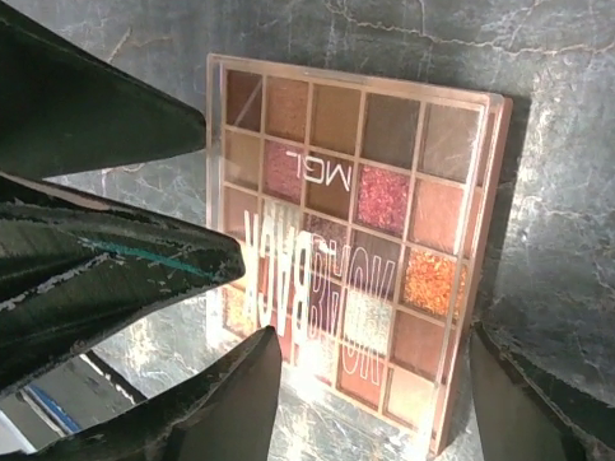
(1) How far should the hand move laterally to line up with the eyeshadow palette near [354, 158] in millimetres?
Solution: Best guess: 6 mm left.
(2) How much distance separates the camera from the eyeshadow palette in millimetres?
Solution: Estimated at 157 mm.
